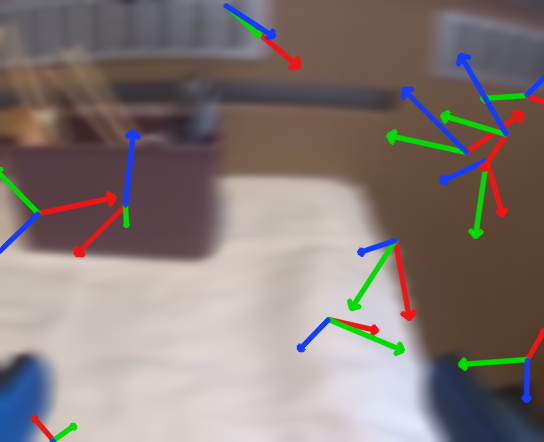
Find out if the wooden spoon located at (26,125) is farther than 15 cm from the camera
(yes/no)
yes
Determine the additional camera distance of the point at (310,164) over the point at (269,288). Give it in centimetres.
17.9 cm
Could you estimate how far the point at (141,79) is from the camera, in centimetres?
46.0 cm
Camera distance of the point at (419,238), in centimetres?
58.0 cm
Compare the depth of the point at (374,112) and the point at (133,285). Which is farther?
the point at (374,112)
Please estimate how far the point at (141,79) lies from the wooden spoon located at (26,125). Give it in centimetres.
15.3 cm
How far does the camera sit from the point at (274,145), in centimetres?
50.7 cm
